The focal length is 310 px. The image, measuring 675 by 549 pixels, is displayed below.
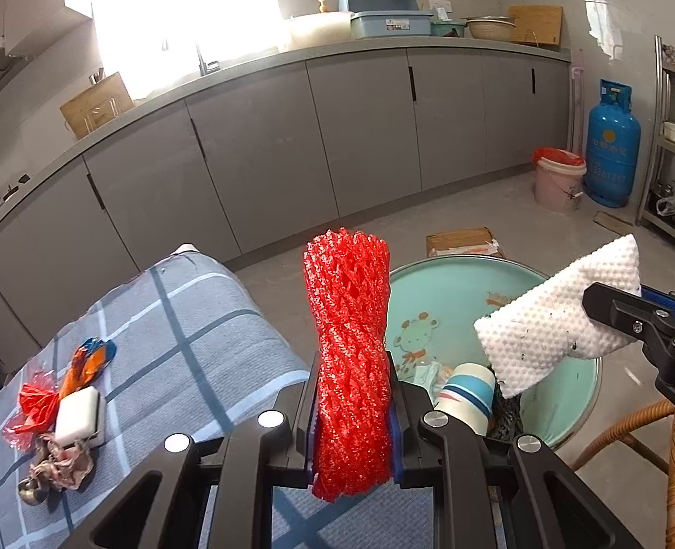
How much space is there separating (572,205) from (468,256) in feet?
4.245

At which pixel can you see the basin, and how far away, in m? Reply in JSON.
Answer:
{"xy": [440, 297], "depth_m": 0.327}

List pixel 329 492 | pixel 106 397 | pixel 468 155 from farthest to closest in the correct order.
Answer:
pixel 468 155 → pixel 106 397 → pixel 329 492

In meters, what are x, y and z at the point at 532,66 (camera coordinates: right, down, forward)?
(1.011, -1.121, 1.112)

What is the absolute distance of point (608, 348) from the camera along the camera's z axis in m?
0.110

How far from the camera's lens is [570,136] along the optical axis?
1.383 meters

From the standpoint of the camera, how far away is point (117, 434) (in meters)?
0.199

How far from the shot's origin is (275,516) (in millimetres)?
141

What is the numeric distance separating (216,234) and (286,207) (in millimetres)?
293

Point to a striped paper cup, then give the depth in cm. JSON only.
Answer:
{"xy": [468, 389], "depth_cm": 26.3}

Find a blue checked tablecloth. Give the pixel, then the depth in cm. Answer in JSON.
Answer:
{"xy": [210, 337], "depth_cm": 27.6}

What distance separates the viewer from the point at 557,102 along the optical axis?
1281 millimetres

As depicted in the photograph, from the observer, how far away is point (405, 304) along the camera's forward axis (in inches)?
12.65

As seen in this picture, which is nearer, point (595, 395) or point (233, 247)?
point (595, 395)

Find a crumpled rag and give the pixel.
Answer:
(62, 467)

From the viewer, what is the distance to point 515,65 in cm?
109.1

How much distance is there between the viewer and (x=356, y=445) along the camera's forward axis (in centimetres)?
7.3

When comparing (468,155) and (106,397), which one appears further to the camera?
(468,155)

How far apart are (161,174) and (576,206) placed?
1.755m

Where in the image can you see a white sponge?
(77,415)

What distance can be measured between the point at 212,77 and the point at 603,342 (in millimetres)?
1109

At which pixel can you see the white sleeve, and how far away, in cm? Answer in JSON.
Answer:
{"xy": [556, 332], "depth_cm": 12.2}

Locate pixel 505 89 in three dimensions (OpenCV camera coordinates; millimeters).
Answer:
(817, -925, 1161)
